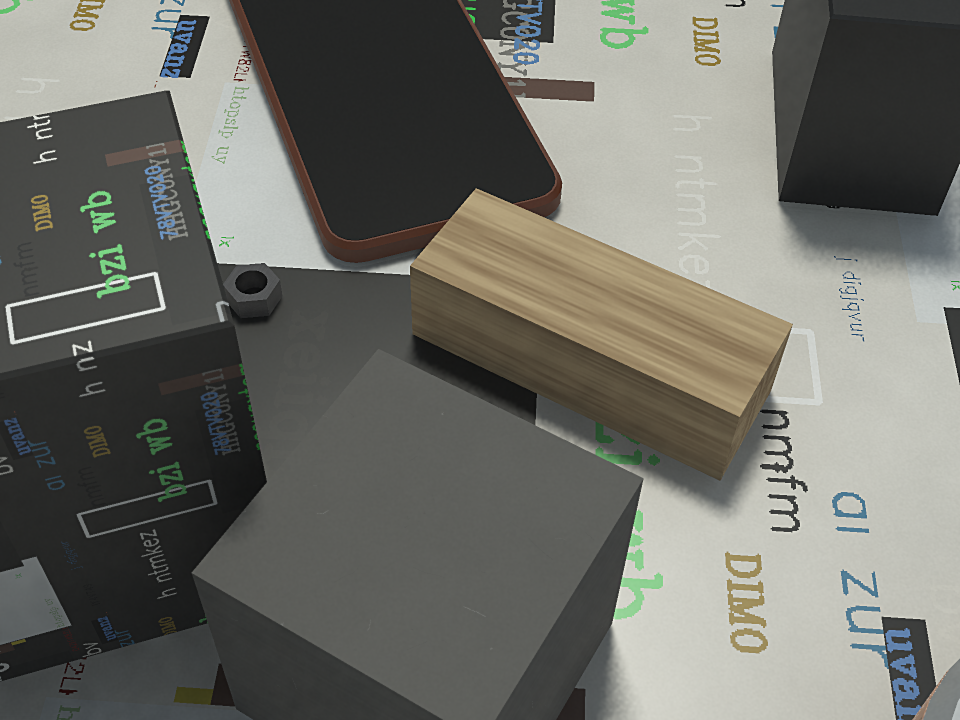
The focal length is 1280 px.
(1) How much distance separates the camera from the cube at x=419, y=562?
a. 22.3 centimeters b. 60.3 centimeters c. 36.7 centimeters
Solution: a. 22.3 centimeters
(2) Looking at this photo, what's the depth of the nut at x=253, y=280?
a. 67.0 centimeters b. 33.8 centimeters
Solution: b. 33.8 centimeters
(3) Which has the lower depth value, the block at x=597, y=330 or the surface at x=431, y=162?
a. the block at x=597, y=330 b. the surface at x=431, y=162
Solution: a. the block at x=597, y=330
